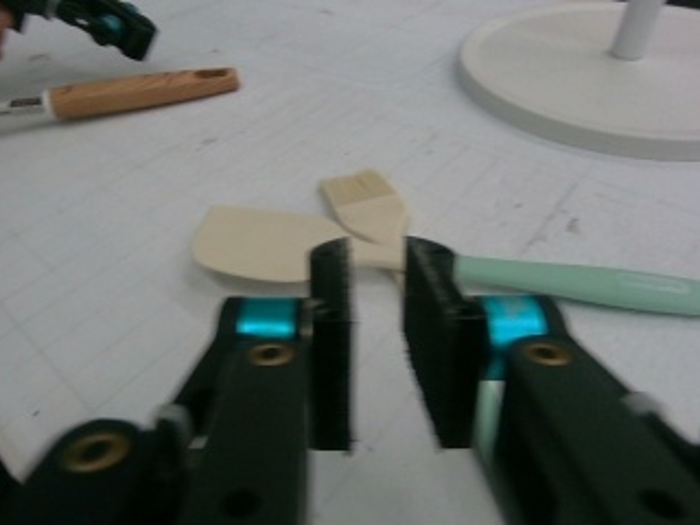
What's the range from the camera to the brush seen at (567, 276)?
It's about 180 mm away.
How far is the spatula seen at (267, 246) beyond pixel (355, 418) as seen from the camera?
Estimated 39 mm.
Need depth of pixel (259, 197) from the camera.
235 mm or so.
